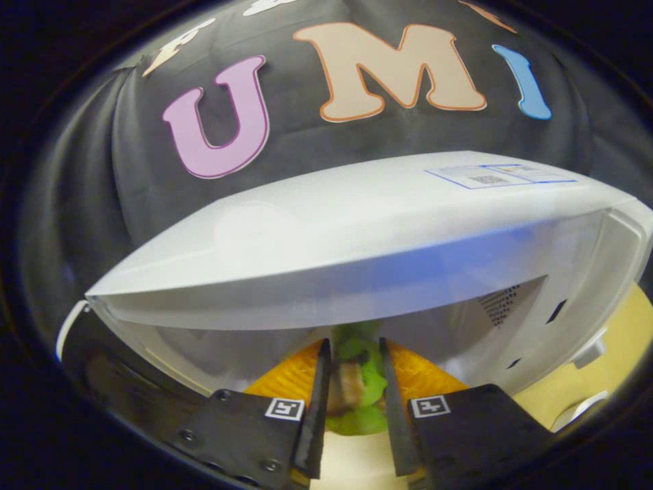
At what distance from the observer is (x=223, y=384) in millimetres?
173

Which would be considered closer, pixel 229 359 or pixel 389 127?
pixel 229 359

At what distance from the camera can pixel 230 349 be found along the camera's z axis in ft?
0.731

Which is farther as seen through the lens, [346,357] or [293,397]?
[346,357]

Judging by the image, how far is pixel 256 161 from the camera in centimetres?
36.3

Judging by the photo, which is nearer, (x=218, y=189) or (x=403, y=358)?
(x=403, y=358)

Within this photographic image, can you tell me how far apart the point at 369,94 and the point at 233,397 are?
456 millimetres

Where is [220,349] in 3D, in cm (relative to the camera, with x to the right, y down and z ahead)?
(-13.2, 13.8, 20.9)

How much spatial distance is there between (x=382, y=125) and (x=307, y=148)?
0.144 metres

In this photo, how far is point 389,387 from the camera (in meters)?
0.074

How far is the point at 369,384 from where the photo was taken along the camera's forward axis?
0.092 m

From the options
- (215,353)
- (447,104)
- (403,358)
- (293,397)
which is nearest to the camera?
(293,397)

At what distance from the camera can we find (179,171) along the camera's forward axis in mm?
366

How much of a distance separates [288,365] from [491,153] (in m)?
0.534

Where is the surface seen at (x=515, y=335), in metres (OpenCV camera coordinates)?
(0.122, 0.068, 0.089)

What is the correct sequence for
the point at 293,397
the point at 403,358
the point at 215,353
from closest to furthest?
the point at 293,397 → the point at 403,358 → the point at 215,353

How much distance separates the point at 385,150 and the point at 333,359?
37.6 centimetres

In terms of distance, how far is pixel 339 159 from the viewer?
1.186 ft

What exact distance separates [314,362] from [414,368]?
54 mm

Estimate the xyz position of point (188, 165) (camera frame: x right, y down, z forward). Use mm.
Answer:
(-298, -190, 361)

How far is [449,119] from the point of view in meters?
0.307

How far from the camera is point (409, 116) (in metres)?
0.313

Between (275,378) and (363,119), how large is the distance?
41.3 centimetres
